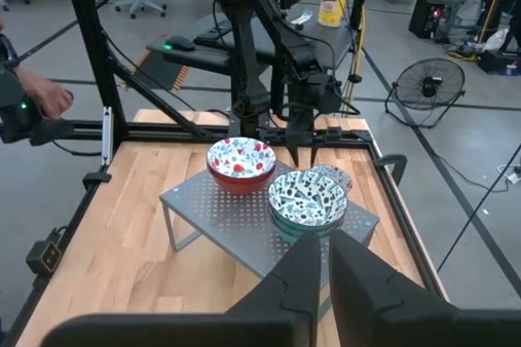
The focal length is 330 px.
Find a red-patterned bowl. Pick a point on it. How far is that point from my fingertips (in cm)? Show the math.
Where the fingertips would meet: at (326, 243), depth ≈ 10.9 cm
Red-patterned bowl: at (240, 157), depth ≈ 58.5 cm
Forward = object depth - fingertip depth = 58.5 - 10.9 = 47.6 cm
Right of the fingertips ≈ -10.4 cm
Down from the fingertips ≈ -7.0 cm
Straight-line distance = √(forward² + right² + down²) = √(47.6² + (-10.4)² + (-7.0)²) = 49.2 cm
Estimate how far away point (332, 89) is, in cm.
68.7
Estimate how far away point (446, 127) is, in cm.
291.2
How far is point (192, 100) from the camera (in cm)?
274.4
